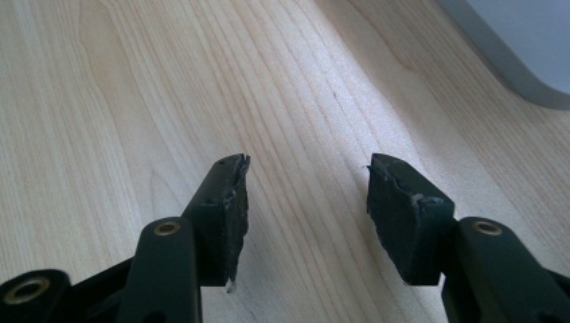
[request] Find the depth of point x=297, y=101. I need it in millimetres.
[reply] about 136 millimetres
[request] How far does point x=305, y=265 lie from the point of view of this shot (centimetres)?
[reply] about 12.1 centimetres
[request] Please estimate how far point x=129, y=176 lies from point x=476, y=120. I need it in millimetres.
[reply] about 161 millimetres
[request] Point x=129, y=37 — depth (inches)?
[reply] about 6.5 inches
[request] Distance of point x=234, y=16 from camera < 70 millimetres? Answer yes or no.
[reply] no
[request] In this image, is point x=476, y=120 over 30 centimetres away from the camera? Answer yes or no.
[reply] no
